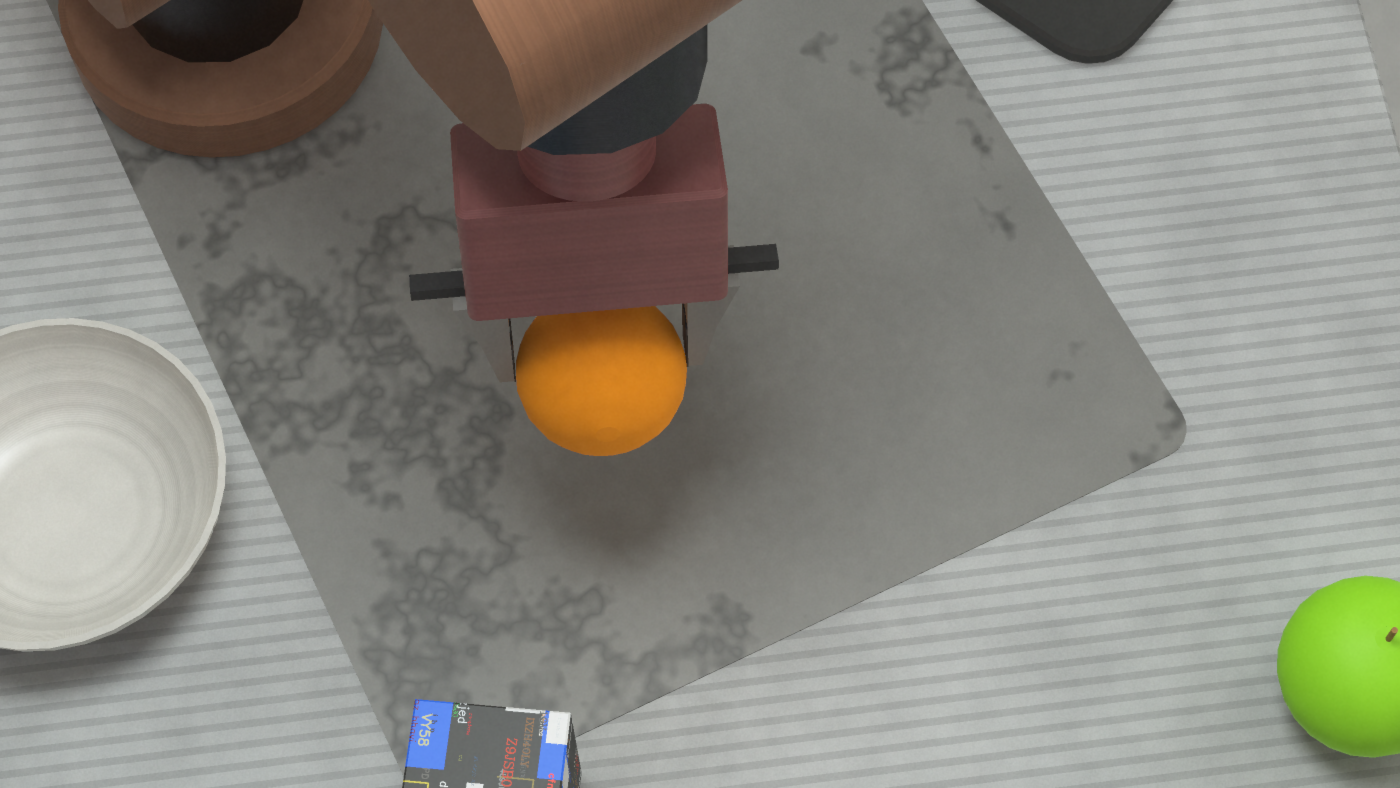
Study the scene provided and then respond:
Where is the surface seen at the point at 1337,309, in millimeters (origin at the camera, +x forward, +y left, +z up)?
(1122, -277, 37)

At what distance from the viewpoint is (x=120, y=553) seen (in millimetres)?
1075

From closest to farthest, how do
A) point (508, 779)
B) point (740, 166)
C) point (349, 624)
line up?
point (508, 779) < point (349, 624) < point (740, 166)

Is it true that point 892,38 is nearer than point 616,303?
No

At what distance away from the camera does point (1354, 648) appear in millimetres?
990

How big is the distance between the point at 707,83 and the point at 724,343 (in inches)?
5.16

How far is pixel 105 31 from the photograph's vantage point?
114.5cm

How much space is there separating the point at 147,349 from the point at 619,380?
0.779 ft

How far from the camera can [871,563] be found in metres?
1.074

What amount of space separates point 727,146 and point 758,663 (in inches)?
9.57

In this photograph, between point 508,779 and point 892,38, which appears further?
point 892,38

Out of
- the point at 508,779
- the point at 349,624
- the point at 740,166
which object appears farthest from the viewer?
the point at 740,166

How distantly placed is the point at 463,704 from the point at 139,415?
22.3 centimetres

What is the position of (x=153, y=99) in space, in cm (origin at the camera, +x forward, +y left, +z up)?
(113.0, 23.9, 12.9)

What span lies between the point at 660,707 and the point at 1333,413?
0.314m

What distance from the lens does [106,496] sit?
3.564ft

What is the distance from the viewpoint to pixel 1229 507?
42.66 inches

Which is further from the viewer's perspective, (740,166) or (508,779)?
(740,166)

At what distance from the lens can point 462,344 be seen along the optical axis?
111.8cm

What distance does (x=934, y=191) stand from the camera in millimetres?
1147

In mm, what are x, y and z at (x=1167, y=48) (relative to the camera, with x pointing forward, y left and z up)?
(1178, -213, 157)

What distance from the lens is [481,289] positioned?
908 mm

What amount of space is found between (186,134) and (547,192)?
0.314m
